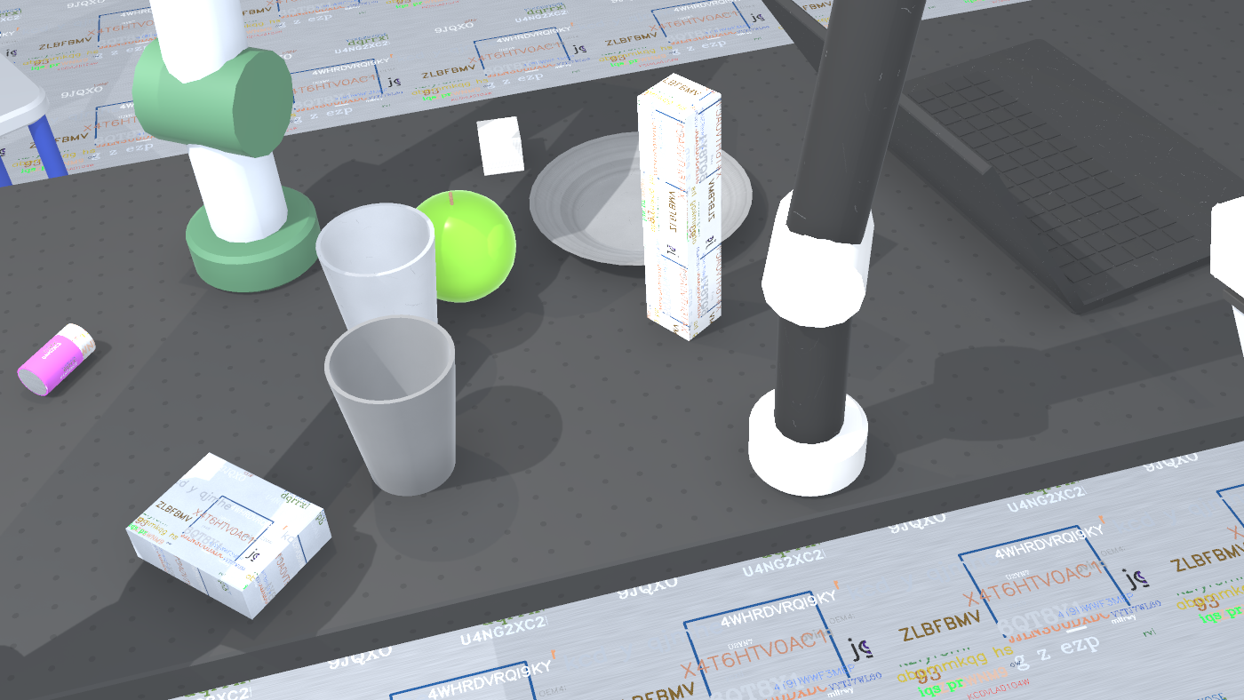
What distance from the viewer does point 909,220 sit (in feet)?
3.561

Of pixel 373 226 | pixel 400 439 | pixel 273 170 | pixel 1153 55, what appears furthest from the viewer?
pixel 1153 55

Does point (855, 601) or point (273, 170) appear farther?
point (855, 601)

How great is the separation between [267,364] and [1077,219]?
61.0 cm

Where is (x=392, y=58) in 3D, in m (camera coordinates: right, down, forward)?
(-0.475, -0.604, 2.898)

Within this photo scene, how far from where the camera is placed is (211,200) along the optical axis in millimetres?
1027

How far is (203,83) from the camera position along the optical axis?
954 mm

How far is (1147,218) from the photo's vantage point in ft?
3.456

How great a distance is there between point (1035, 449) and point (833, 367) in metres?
0.171

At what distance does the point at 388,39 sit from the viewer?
295.5 cm

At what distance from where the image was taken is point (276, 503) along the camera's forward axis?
86.4 centimetres

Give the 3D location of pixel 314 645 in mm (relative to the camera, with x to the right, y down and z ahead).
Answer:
(-183, 175, 831)

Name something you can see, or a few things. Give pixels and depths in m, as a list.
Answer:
- box [681,202]: 0.916 m
- cup [407,425]: 0.846 m

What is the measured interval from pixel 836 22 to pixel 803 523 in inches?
13.03

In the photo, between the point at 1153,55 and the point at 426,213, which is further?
the point at 1153,55

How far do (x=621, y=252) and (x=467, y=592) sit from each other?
12.70 inches

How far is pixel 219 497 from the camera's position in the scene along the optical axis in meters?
0.870

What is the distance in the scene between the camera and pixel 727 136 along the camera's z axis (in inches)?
46.50
